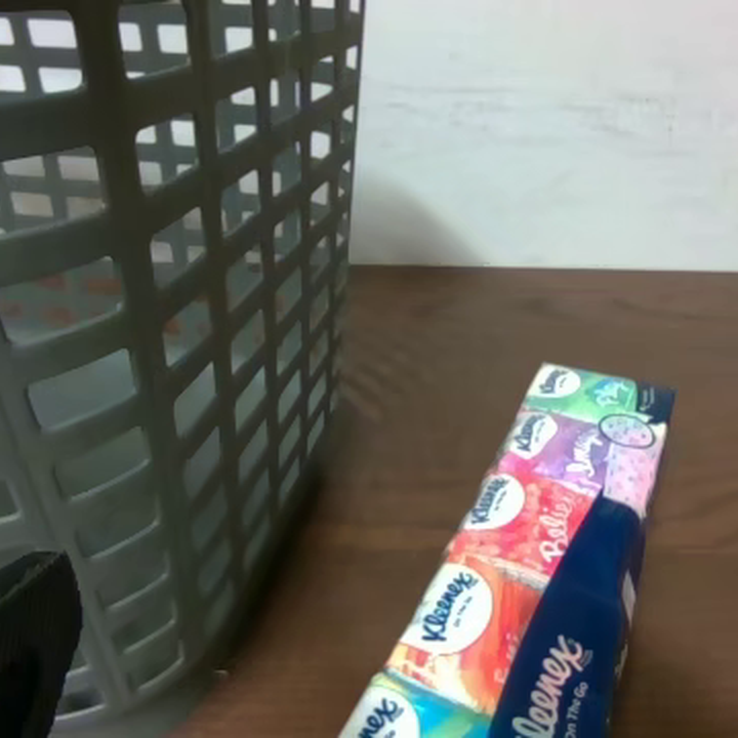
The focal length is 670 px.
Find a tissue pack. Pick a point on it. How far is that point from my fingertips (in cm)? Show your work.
Where the fingertips would meet: at (441, 610), depth: about 9.5 cm
Tissue pack: at (505, 659), depth: about 21.2 cm
Ahead = object depth - fingertip depth = 21.2 - 9.5 = 11.7 cm
Right of the fingertips: about 2.0 cm
Down from the fingertips: about 5.9 cm
Total distance = sqrt(ahead^2 + right^2 + down^2) = sqrt(11.7^2 + 2.0^2 + 5.9^2) = 13.3 cm
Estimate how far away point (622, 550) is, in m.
0.258
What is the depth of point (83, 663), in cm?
8.7
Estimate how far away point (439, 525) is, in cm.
34.2
